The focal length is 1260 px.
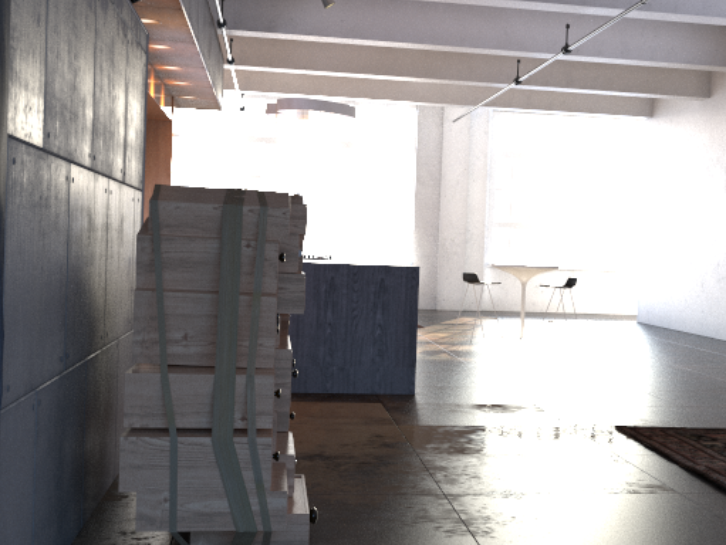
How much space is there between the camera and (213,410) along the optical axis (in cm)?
411

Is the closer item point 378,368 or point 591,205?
point 378,368

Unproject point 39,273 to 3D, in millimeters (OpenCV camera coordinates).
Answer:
(-927, 4, 3833)

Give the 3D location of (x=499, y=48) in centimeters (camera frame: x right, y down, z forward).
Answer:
(159, -262, 1473)

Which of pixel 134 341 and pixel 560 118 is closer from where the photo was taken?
pixel 134 341

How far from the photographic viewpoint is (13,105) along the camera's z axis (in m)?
3.40

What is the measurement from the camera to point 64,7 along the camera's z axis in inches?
163

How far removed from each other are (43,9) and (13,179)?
0.62m

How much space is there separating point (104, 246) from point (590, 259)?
1926 centimetres

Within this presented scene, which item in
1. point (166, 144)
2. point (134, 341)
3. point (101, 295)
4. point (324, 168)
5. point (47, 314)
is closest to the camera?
point (47, 314)

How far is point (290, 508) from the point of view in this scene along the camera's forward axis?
445 cm

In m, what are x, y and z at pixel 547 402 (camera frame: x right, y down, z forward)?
(1.35, 0.96, 9.15)

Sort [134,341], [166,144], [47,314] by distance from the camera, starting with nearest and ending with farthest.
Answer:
1. [47,314]
2. [134,341]
3. [166,144]

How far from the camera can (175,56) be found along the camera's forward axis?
37.8 ft

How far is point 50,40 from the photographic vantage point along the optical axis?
12.8 ft

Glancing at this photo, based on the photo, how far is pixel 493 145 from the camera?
23581 mm

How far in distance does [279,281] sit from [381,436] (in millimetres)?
2746

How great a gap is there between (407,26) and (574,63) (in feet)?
12.9

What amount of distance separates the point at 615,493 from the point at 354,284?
4.06 meters

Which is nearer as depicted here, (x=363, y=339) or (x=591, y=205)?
(x=363, y=339)

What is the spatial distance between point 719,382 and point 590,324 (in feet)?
29.4

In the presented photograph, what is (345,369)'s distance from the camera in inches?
371

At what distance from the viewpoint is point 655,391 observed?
10.1 metres
